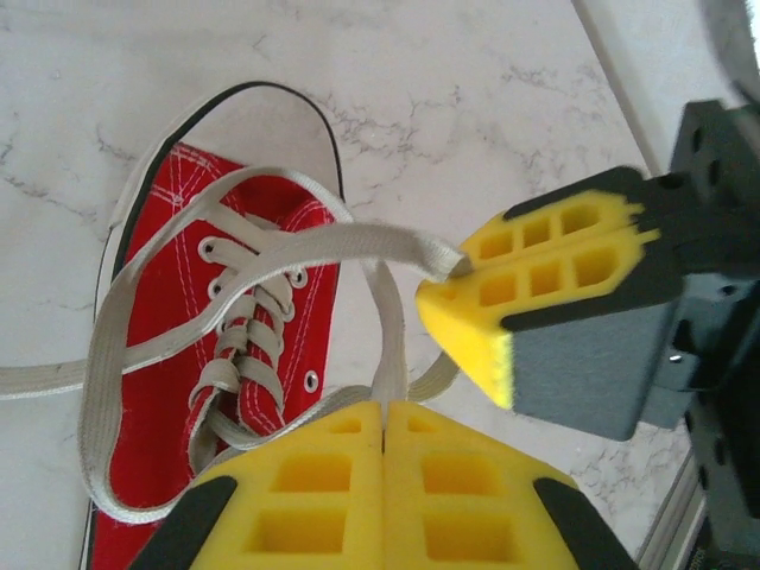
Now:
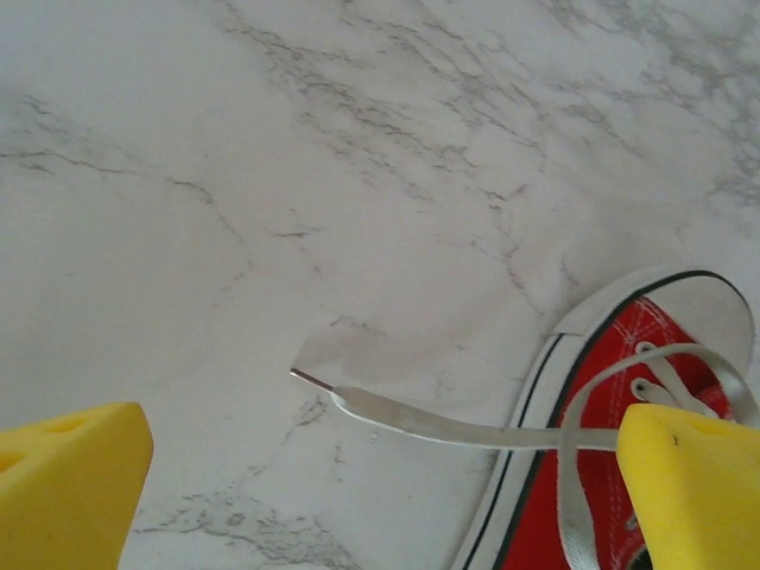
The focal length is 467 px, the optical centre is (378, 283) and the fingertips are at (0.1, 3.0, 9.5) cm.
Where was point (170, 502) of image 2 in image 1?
out of view
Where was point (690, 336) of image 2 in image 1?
[246, 165]
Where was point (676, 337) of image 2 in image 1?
[224, 173]
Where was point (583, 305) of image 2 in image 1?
[128, 183]
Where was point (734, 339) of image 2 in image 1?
[303, 145]
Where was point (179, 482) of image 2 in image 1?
out of view
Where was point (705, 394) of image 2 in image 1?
[291, 219]
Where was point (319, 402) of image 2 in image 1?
out of view
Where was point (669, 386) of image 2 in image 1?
[237, 235]
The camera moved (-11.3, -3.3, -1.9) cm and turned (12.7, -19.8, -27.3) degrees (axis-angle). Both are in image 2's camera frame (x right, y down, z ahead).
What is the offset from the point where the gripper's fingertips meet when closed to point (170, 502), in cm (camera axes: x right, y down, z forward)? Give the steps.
Same point in image 1: out of view, so can't triangulate
Estimated depth ≈ 15.4 cm
Right of the camera ≈ -7.0 cm
Down from the camera ≈ 7.4 cm
From the fingertips = (right, down, depth) - fingertips = (-7.0, 7.4, 15.4) - (0.1, 3.0, 9.5) = (-7.1, 4.4, 5.9) cm
Would closing now pinch that exact spot? no
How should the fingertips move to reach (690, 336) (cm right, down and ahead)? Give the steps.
Same point in image 1: (246, 165)
Lens distortion: small
Corrected for the turn = (246, 165) rotated by (-12.7, 19.8, 27.3) degrees = (448, 262)
Parallax in x = 448 - 690 = -242 px
Pixels from centre = 448 - 378 = 70 px
Depth = (focal length × move right - pixels from centre × move ahead) / parallax = (467 × (-11.3) - 70 × (-1.9)) / (-242) = (-5277.1 - (-133)) / (-242) = -5144.1 / (-242) = 21.3 cm
Right of the camera ≈ 14.4 cm
Down from the camera ≈ 2.5 cm
From the fingertips = (right, down, depth) - fingertips = (14.4, 2.5, 21.3) - (0.1, 3.0, 9.5) = (14.3, -0.5, 11.8) cm
Would closing now pinch that exact spot? no
